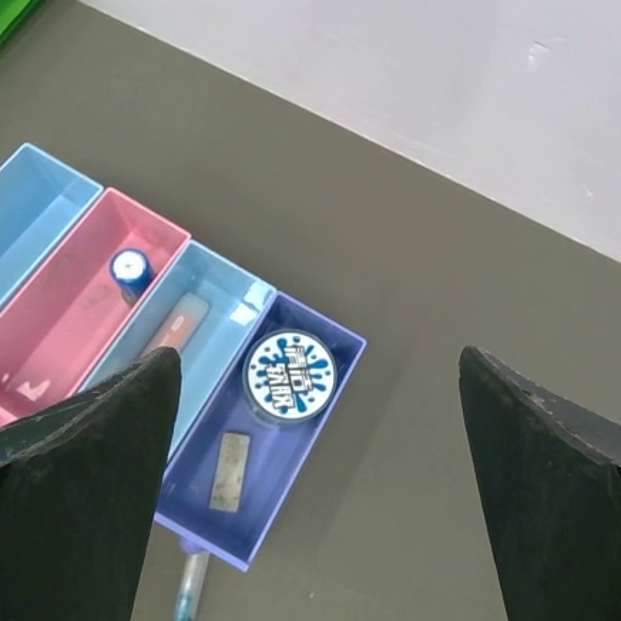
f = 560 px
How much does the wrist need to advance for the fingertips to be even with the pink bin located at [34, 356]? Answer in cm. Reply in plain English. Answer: The remaining forward travel before the fingers are even with the pink bin located at [34, 356] is 15.0 cm.
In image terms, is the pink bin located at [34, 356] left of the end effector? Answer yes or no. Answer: Yes
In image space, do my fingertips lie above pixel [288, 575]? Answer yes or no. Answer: Yes.
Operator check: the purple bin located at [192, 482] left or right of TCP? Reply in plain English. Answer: Relative to my fingers, the purple bin located at [192, 482] is on my left.
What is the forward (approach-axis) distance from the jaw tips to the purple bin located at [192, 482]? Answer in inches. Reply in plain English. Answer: Depth-wise, along the approach, the purple bin located at [192, 482] lies in front of the fingers by 2.8 in.
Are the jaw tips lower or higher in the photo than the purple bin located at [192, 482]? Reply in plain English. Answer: The jaw tips are higher in the photo.
